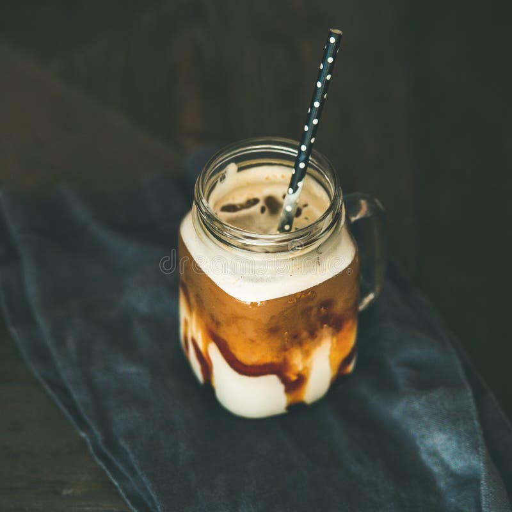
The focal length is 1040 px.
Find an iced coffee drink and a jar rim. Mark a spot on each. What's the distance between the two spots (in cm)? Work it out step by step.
Iced coffee drink: pixel (267, 283), depth ≈ 46.6 cm
Jar rim: pixel (265, 238), depth ≈ 45.2 cm
Gap in the image plane ≈ 2.0 cm
Depth gap = 46.6 − 45.2 = 1.4 cm
Total distance = √(gap in the image plane² + depth gap²) = √(2.0² + 1.4²) = 2.4 cm
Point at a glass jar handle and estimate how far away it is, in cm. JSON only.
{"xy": [368, 243], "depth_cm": 54.6}
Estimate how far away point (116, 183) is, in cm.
63.1
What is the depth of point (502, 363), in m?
0.619
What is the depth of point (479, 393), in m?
0.539
